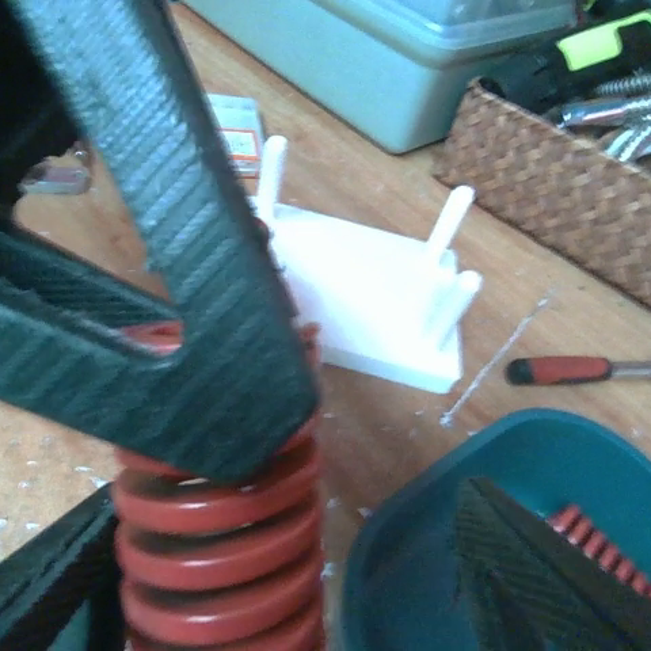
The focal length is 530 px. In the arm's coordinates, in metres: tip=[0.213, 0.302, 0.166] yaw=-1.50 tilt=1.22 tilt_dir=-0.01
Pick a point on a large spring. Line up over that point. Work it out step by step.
Large spring: at (221, 562)
Going straight down, the gripper lands: below the picture
Gap right in the picture ≈ -0.014 m
Gap up in the picture ≈ -0.020 m (measured parallel to the ground, though from here the point appears above the landing spot)
Picture right, in the arm's axes = (cos(yaw), sin(yaw)) = (cos(-1.50), sin(-1.50)) = (0.071, -0.997)
Picture up, in the arm's axes = (-sin(yaw), cos(yaw)) = (0.997, 0.071)
Move = gap right × picture right + gap up × picture up = -0.014 × (0.071, -0.997) + (-0.020) × (0.997, 0.071) = (-0.021, 0.013) m
New position = tip + move = (0.213, 0.302) + (-0.021, 0.013) = (0.192, 0.315) m
Length of the move = √((-0.021)² + 0.013²) = 0.025 m
Lined up already (within 0.02 m)? 0.025 ≥ 0.02, so no
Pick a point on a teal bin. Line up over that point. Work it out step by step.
Teal bin: at (552, 460)
Going straight down, the gripper lands: below the picture
Gap right in the picture ≈ 0.145 m
Gap up in the picture ≈ 0.081 m
Picture right, in the arm's axes = (cos(yaw), sin(yaw)) = (cos(-1.50), sin(-1.50)) = (0.071, -0.997)
Picture up, in the arm's axes = (-sin(yaw), cos(yaw)) = (0.997, 0.071)
Move = gap right × picture right + gap up × picture up = 0.145 × (0.071, -0.997) + 0.081 × (0.997, 0.071) = (0.091, -0.139) m
New position = tip + move = (0.213, 0.302) + (0.091, -0.139) = (0.304, 0.163) m
Length of the move = √(0.091² + (-0.139)²) = 0.166 m
Lined up already (within 0.02 m)? 0.166 ≥ 0.02, so no
